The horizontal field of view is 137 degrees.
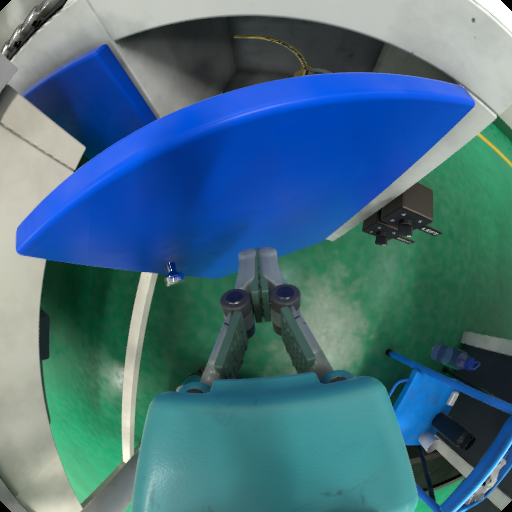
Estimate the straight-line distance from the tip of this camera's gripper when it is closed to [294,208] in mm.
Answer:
107

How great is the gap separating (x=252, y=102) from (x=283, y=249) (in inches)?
17.34

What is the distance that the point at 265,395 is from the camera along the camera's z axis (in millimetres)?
49

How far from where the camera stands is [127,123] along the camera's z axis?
0.243 metres

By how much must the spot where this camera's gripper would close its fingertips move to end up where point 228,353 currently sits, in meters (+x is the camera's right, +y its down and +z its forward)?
(-0.013, 0.026, -0.059)

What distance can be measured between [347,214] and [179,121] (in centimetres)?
33.4

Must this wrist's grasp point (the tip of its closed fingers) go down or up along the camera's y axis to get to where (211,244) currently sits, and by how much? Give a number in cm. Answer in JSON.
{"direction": "up", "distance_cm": 2.5}

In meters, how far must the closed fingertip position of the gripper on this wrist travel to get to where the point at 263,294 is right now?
0.032

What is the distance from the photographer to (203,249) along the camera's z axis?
249mm

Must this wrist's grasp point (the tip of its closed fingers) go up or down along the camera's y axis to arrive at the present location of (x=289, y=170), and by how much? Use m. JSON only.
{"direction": "up", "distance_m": 0.067}

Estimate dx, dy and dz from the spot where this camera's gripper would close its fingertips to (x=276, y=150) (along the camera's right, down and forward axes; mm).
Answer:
(8, -67, -33)

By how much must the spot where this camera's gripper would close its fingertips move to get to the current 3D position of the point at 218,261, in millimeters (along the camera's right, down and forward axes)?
(-67, -2, 226)

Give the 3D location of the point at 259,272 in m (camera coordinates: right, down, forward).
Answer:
(0.002, 0.009, 0.118)

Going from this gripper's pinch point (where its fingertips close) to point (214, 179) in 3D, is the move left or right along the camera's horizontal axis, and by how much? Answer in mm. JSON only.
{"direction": "left", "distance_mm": 25}

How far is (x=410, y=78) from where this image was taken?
0.071 m

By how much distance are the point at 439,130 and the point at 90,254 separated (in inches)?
11.95

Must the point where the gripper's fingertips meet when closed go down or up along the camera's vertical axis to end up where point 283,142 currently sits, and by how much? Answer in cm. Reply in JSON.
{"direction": "up", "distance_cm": 6.9}

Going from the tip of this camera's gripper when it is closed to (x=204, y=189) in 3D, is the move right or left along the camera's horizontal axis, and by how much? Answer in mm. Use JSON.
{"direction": "left", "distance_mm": 32}

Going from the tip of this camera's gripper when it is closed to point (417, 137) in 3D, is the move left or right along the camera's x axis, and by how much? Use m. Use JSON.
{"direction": "right", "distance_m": 0.128}

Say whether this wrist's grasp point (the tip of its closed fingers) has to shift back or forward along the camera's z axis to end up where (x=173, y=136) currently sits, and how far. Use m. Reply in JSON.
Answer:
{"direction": "back", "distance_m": 0.064}
